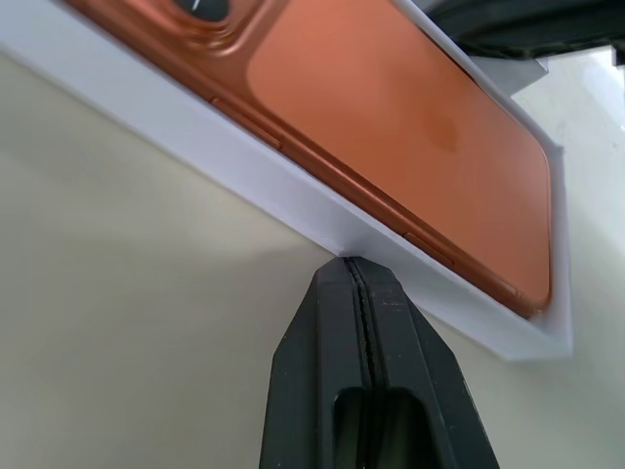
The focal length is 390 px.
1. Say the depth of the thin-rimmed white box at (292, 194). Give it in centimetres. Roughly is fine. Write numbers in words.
Nine centimetres
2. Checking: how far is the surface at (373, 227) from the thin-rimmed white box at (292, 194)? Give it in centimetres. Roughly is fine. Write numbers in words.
Two centimetres
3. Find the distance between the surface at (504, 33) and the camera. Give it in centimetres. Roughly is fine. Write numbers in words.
Fourteen centimetres
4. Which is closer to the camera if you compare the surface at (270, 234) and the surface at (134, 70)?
The surface at (134, 70)
